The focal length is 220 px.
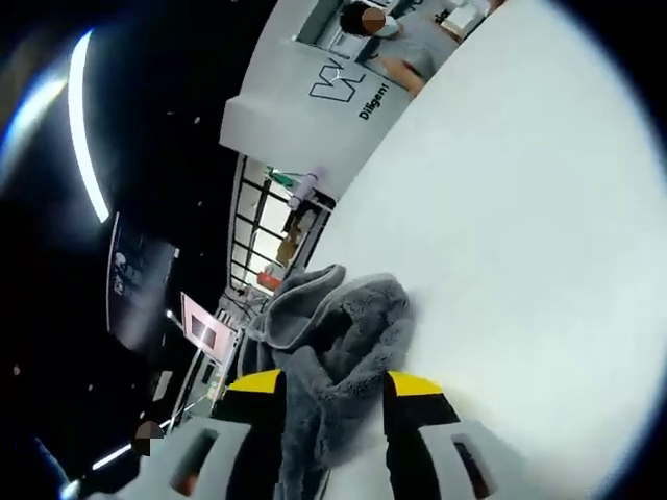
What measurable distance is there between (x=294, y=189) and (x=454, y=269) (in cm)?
244.3

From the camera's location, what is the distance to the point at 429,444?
44 mm

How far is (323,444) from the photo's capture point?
0.411ft

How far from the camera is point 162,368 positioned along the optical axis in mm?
3267

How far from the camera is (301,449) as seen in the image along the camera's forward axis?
12.6 centimetres

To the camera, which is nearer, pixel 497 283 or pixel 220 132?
pixel 497 283

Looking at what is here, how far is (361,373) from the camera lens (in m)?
0.123

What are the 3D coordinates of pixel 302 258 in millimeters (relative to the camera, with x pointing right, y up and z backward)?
(-337, 88, -2282)

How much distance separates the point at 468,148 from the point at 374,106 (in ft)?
7.291

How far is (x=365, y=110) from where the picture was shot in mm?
1841

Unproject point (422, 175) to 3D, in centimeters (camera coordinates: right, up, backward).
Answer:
(12.1, 12.7, -26.7)

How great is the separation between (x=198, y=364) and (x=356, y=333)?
19.912 feet

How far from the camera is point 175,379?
12.738 feet

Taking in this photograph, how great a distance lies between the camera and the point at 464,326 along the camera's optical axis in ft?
0.351

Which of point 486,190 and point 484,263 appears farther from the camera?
point 486,190

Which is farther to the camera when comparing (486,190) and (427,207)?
(427,207)

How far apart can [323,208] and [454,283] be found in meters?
2.496

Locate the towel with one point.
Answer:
[339,339]
